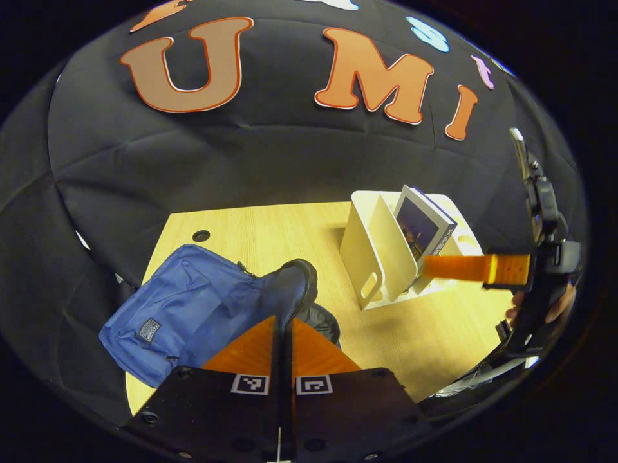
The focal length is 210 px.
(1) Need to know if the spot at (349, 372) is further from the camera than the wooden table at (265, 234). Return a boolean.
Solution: false
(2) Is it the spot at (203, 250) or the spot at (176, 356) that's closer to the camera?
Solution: the spot at (176, 356)
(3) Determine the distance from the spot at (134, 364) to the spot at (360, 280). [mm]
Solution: around 481 millimeters
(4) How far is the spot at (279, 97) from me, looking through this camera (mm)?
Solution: around 391 millimeters
